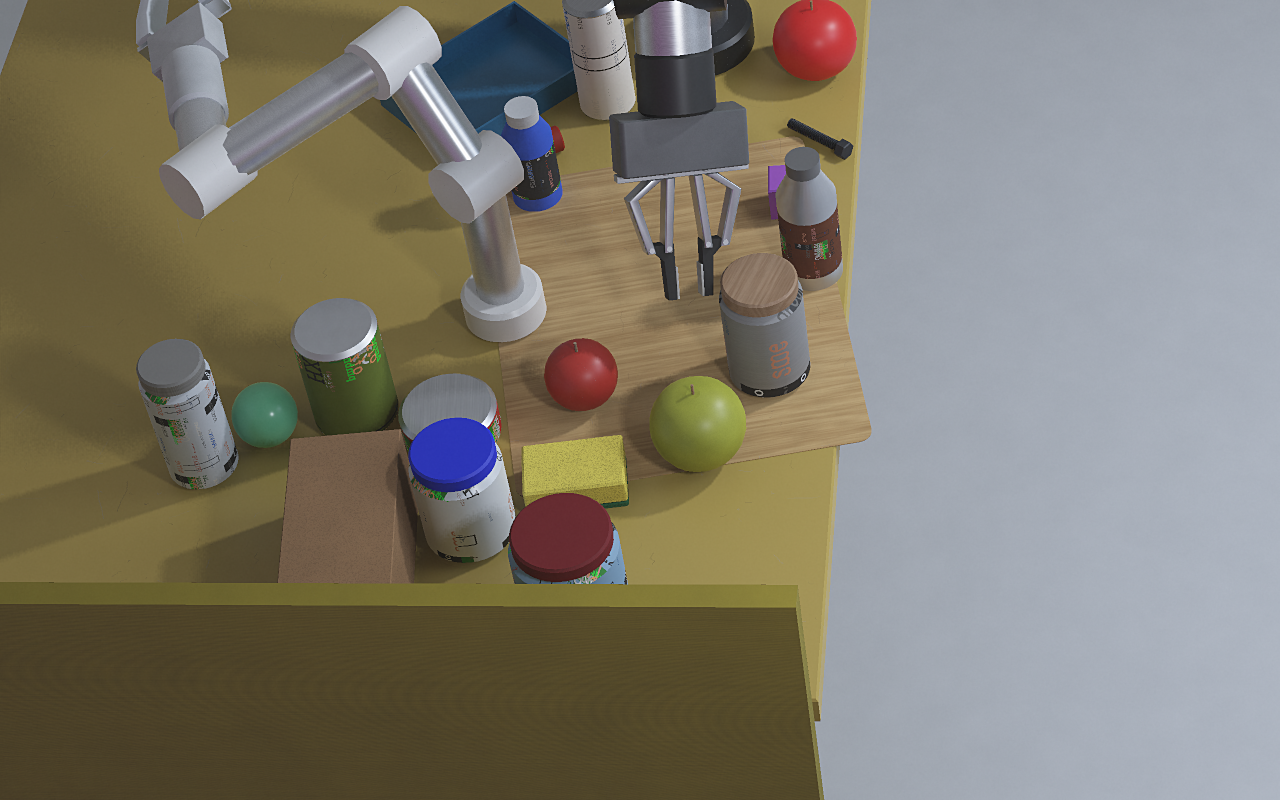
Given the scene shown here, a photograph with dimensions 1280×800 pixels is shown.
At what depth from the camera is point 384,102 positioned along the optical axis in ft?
9.143

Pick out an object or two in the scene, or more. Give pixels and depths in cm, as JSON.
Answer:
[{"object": "bolt", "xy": [823, 139], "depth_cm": 267.5}, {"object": "bottle", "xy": [532, 155], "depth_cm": 262.0}]

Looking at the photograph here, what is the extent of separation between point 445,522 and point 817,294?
1.380 ft

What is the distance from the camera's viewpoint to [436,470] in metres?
2.327

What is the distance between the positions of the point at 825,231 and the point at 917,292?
0.955 meters

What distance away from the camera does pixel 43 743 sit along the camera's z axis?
2.207 metres

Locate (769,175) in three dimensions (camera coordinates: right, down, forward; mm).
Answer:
(117, -202, 2613)

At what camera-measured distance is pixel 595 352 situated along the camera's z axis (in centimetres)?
246.3

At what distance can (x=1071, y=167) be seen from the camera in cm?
356.4

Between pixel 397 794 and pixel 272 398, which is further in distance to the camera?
pixel 272 398

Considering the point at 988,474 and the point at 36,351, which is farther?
the point at 988,474

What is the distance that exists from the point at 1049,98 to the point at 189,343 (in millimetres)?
1559

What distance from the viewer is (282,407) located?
2.476m

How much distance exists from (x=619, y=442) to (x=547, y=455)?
61mm

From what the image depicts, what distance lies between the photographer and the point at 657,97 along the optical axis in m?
2.367

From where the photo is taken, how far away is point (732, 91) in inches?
108.34

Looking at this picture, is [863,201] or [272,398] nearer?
[272,398]

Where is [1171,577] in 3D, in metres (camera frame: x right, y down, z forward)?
(0.571, 0.191, 3.118)
